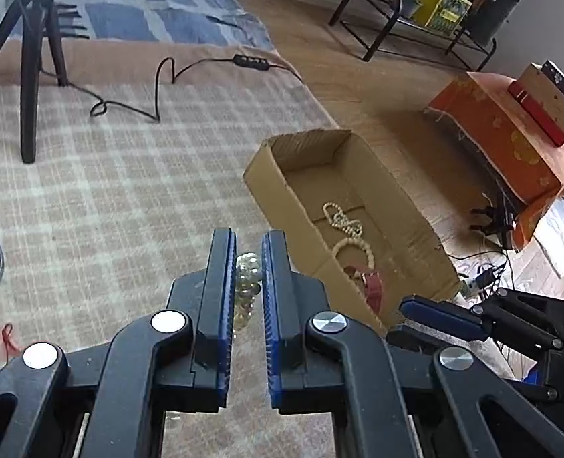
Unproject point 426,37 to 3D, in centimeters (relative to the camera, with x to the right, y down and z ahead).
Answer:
(106.2, -130.7, 258.9)

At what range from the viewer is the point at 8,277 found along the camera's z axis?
285 mm

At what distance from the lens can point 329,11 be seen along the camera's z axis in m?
2.105

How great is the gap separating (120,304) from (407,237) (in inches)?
14.21

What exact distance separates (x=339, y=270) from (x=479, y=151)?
1.518m

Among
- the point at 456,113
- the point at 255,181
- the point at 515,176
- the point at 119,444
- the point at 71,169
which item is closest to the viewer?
the point at 119,444

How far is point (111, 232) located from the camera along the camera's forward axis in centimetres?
36.2

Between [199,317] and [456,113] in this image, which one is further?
[456,113]

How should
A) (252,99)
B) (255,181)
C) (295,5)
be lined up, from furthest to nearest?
(295,5)
(252,99)
(255,181)

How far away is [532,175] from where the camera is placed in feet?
4.847

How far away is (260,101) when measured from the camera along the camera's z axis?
0.600 m

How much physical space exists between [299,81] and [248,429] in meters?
0.593

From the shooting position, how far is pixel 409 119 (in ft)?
5.505

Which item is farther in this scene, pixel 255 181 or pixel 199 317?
pixel 255 181

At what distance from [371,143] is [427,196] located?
268 mm

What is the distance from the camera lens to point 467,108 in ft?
5.308

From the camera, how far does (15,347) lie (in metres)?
0.258

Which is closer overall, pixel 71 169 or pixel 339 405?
pixel 339 405

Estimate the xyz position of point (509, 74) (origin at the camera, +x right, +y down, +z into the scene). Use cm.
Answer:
(188.8, -113.8, 281.9)

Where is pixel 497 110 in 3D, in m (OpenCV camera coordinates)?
(0.923, -0.450, 1.525)

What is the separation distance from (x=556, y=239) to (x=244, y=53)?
6.077 feet

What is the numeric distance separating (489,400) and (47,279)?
0.333m

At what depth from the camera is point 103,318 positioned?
31.4 centimetres
